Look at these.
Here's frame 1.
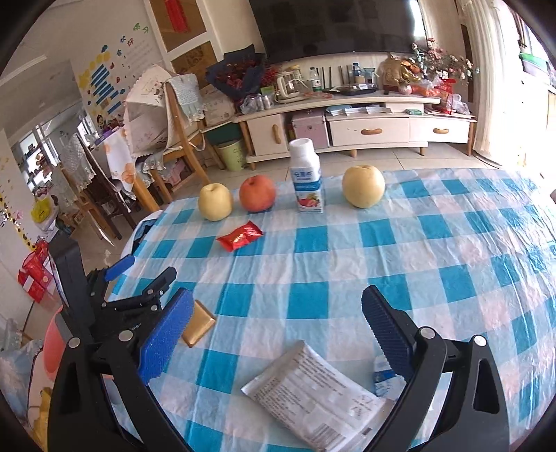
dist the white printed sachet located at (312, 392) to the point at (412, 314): 15.4 cm
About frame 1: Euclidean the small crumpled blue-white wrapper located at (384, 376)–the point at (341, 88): 155.6 cm
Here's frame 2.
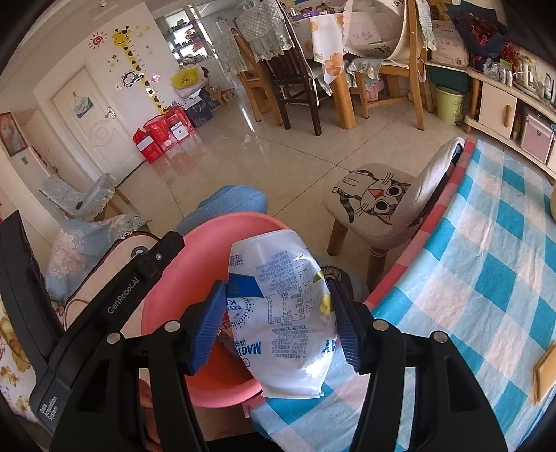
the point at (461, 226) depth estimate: 19.5 cm
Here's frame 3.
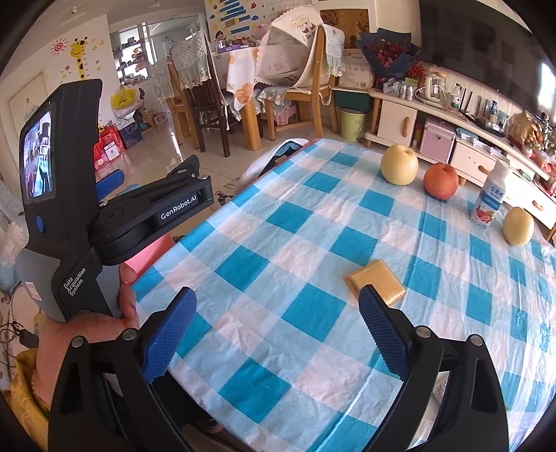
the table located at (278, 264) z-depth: 27.7 cm
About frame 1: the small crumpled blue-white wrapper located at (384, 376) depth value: 17.4 cm
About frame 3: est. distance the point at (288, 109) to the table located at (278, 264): 183.7 cm
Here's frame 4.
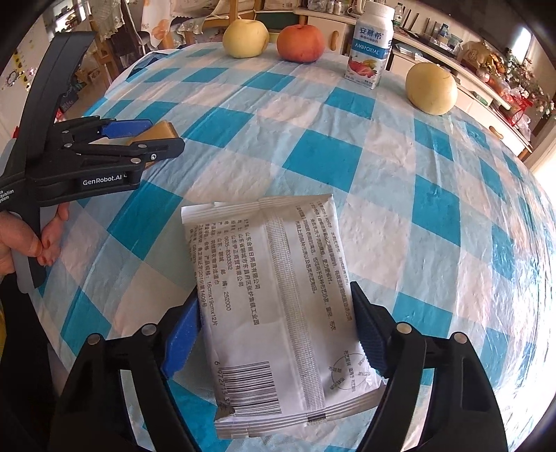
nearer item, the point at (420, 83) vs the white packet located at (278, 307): the white packet located at (278, 307)
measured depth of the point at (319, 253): 10.8 cm
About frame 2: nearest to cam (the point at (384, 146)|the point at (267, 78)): the point at (384, 146)
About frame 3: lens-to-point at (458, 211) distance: 31.3 cm
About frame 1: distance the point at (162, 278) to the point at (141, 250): 33.4 cm
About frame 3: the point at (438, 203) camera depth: 33.3 cm
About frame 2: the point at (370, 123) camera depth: 120.3 cm
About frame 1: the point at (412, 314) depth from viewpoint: 21.6 cm
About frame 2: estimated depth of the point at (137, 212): 158.7 cm
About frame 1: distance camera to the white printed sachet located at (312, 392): 17.1 cm
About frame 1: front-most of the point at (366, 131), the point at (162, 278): the point at (162, 278)
